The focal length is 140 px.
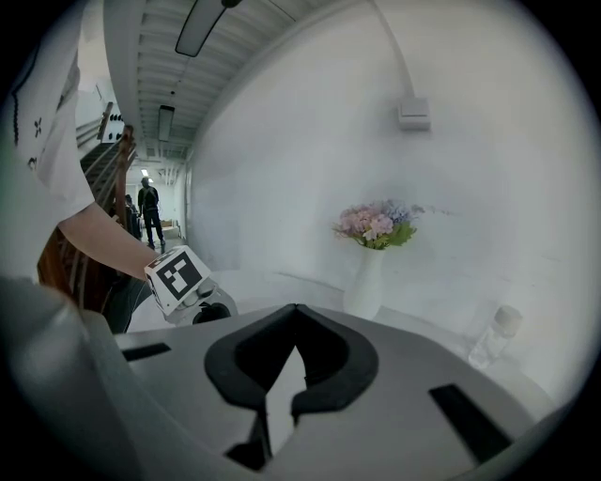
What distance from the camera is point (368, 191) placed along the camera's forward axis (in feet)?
1.292

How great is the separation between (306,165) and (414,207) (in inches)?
16.26

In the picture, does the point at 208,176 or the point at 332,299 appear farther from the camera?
the point at 208,176

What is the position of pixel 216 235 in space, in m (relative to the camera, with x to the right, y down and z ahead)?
(-0.815, -0.019, 1.264)

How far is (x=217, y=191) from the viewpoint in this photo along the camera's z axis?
3.942 ft

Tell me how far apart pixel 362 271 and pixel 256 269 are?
647mm

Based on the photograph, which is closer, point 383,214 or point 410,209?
point 383,214

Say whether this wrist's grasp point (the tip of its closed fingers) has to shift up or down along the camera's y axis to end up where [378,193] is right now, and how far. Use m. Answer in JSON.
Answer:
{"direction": "up", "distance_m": 0.183}

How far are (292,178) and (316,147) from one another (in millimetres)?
160

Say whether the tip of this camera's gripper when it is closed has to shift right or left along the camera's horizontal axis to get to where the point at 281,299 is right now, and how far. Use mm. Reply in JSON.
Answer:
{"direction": "left", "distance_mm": 53}

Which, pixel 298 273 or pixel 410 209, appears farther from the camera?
pixel 298 273

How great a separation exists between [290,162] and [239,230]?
57.6 cm

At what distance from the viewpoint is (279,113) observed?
61.0 cm

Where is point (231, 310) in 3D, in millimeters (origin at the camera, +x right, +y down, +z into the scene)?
(-133, 141, 241)

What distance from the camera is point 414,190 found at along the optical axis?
311mm

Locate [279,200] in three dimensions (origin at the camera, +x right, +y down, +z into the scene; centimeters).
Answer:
(-9.7, -17.1, 64.6)

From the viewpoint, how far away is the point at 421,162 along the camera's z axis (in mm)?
288

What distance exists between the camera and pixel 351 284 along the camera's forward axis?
36.4 cm

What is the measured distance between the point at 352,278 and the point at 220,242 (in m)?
1.186

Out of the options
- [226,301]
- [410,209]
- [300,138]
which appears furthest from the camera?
[300,138]

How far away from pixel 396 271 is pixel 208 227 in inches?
66.98

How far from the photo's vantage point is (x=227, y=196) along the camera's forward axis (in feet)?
3.408

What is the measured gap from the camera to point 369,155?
37.8 centimetres

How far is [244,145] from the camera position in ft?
2.776

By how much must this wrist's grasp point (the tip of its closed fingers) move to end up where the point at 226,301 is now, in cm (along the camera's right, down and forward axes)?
(-13.3, 6.9, 13.3)

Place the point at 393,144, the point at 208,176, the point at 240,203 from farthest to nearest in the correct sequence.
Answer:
the point at 208,176 → the point at 240,203 → the point at 393,144

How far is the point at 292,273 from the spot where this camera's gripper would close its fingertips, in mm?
531
